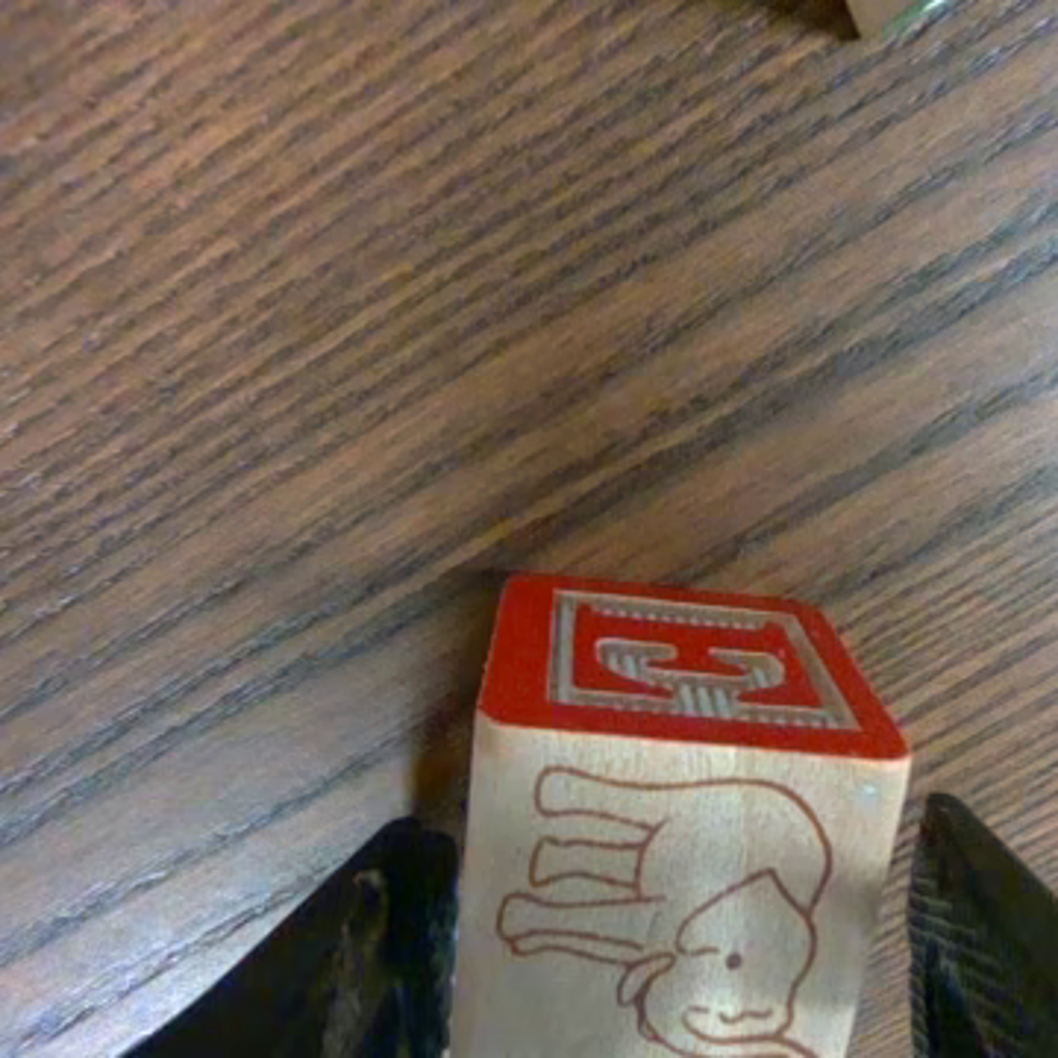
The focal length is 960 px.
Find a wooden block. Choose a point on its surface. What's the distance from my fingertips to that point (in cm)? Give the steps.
Where the fingertips would meet: at (638, 870), depth ≈ 9.5 cm
Wooden block: at (689, 753), depth ≈ 6.7 cm
Ahead = object depth - fingertip depth = 6.7 - 9.5 = -2.8 cm
Right of the fingertips ≈ 0.4 cm
Down from the fingertips ≈ -1.8 cm
Distance = √(ahead² + right² + down²) = √((-2.8)² + 0.4² + (-1.8)²) = 3.4 cm
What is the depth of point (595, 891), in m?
0.070
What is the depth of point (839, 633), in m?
0.096
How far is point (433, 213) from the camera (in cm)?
8.3
